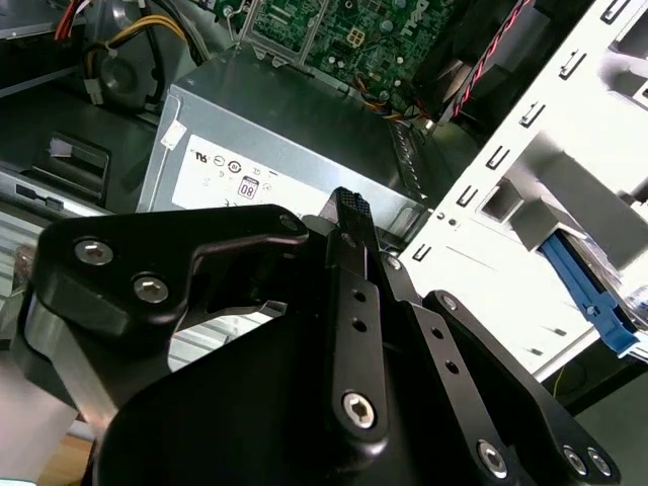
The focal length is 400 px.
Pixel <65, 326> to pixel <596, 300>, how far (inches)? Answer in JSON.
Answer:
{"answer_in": 12.8}
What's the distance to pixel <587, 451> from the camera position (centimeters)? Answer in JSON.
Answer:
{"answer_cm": 8.1}
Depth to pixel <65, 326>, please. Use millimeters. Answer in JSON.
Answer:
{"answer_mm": 68}
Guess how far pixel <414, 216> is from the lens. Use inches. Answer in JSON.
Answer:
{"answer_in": 8.4}
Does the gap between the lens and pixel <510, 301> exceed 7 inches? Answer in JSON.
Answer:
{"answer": true}
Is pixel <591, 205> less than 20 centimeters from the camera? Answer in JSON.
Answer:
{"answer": false}
